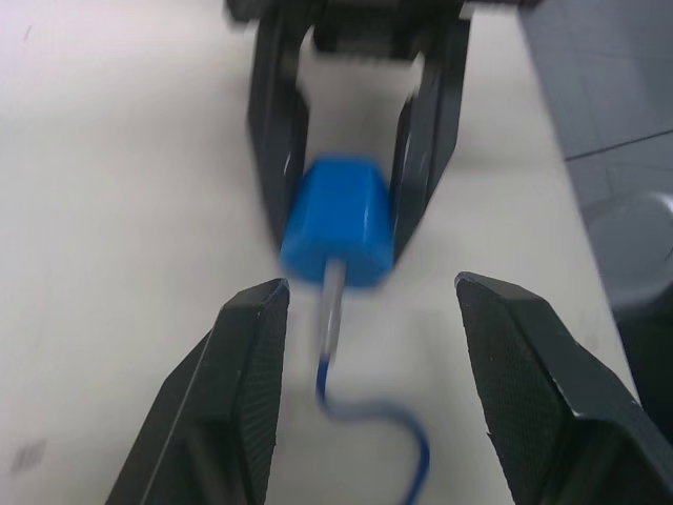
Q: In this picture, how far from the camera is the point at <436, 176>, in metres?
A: 0.116
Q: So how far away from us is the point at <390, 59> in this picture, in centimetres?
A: 13.8
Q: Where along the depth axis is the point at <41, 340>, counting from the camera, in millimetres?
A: 118
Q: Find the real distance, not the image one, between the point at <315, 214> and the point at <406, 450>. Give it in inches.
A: 2.6
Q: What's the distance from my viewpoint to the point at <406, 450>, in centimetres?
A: 10.6
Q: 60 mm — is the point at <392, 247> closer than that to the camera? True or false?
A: False
